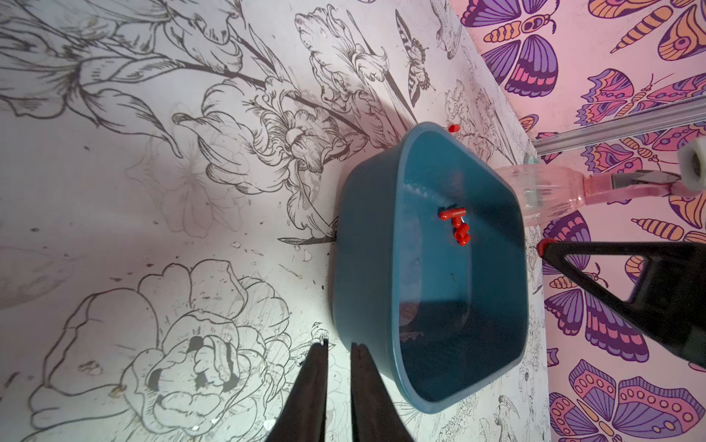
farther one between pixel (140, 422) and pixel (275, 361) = Pixel (275, 361).
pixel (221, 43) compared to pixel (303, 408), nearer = Pixel (303, 408).
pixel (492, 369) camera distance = 7.8 inches.
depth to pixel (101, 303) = 4.1 inches.
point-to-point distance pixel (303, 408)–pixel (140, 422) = 3.8 inches.
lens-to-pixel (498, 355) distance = 9.0 inches.
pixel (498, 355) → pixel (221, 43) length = 12.5 inches.
